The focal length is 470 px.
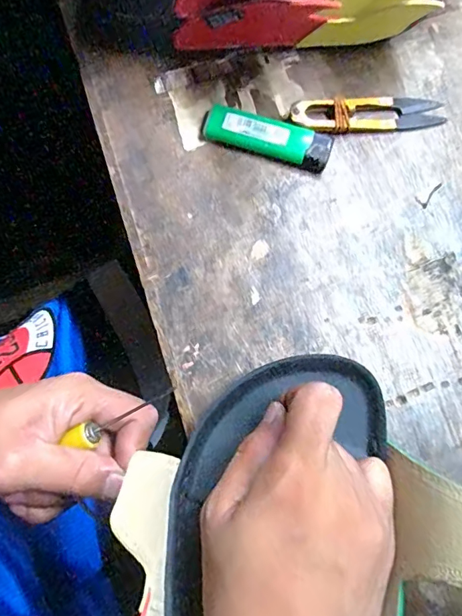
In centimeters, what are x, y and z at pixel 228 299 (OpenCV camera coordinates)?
(-0.1, -0.5, 28.3)

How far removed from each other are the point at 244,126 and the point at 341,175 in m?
0.070

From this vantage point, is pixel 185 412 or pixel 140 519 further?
pixel 185 412

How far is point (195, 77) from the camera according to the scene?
0.317m

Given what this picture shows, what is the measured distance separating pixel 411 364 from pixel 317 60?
0.211 metres

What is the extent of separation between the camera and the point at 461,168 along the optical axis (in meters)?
0.301

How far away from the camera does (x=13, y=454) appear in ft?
0.745

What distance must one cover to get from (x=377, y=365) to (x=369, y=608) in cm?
12.3

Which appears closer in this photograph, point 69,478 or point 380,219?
point 69,478

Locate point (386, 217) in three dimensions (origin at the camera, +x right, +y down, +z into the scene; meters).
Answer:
(0.098, -0.057, 0.295)

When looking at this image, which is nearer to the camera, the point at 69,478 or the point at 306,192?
the point at 69,478

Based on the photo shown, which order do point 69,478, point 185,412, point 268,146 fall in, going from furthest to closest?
point 268,146, point 185,412, point 69,478

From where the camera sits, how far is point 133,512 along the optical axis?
207mm

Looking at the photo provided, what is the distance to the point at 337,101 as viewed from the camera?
30.5cm

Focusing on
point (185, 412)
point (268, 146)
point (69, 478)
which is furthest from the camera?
point (268, 146)

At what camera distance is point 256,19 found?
0.277 metres

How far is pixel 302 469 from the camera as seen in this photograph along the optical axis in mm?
199

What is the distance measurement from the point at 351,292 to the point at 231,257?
7.6cm

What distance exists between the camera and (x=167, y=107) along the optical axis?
1.024 feet

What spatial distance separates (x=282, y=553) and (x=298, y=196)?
20.2 centimetres

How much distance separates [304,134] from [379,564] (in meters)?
0.240

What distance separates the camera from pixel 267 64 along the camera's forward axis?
31.9 cm

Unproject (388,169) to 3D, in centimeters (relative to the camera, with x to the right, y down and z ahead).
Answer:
(10.2, -9.0, 30.2)
